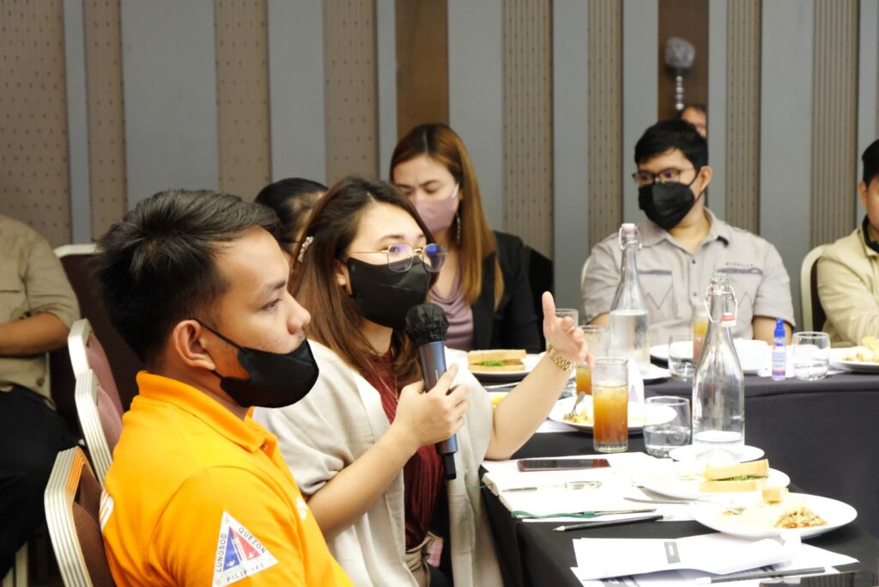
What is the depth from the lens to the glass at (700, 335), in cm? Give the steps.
Opposite edges: (700, 306), (695, 363)
Physical span parallel to the image plane ≈ 12.3 cm
Span in pixels = sqrt((700 - 695)^2 + (363 - 306)^2) = 57 px
Focal length ≈ 1820 px
Distance = focal length * physical span / span in pixels = 1820 * 12.3 / 57 = 392.7 cm
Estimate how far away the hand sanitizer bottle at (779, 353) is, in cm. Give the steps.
Opposite edges: (780, 319), (778, 380)
Physical span parallel to the image plane ≈ 12.6 cm
Span in pixels = sqrt((780 - 778)^2 + (380 - 319)^2) = 61 px
Distance = focal length * physical span / span in pixels = 1820 * 12.6 / 61 = 375.9 cm
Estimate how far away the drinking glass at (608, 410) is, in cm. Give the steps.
Opposite edges: (609, 356), (609, 453)
Physical span parallel to the image plane ≈ 16.7 cm
Span in pixels = 453 - 356 = 97 px
Distance = focal length * physical span / span in pixels = 1820 * 16.7 / 97 = 313.3 cm
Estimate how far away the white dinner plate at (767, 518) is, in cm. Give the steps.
Opposite edges: (691, 515), (857, 515)
Physical span parallel to the image plane ≈ 24.0 cm
Span in pixels = 857 - 691 = 166 px
Distance = focal length * physical span / span in pixels = 1820 * 24.0 / 166 = 263.1 cm
